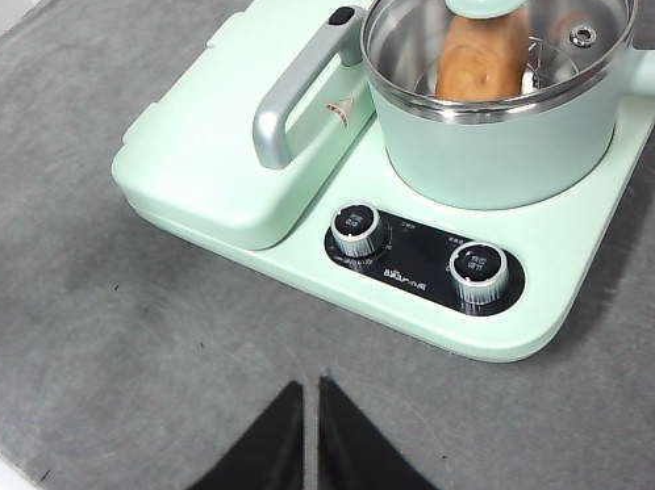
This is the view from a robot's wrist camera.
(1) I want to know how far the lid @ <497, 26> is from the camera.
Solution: Roughly 35.7 centimetres
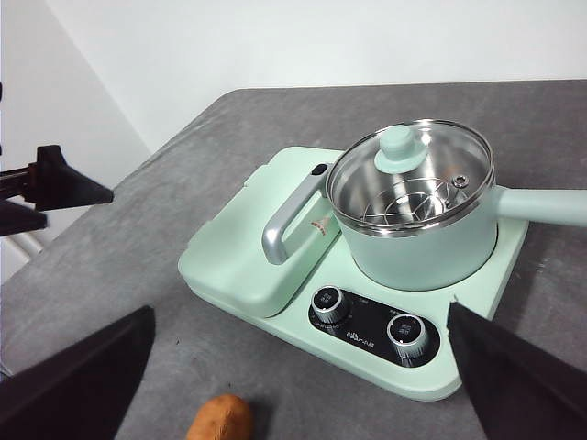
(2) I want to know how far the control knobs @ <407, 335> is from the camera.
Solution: Roughly 35.9 centimetres
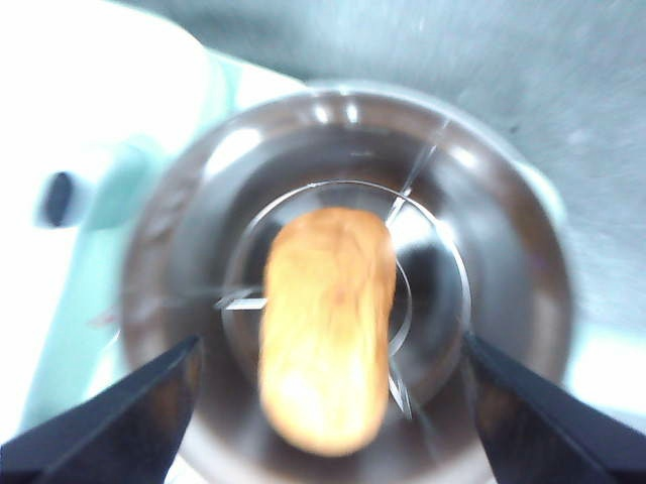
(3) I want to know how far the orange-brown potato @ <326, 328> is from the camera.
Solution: Roughly 16.1 centimetres
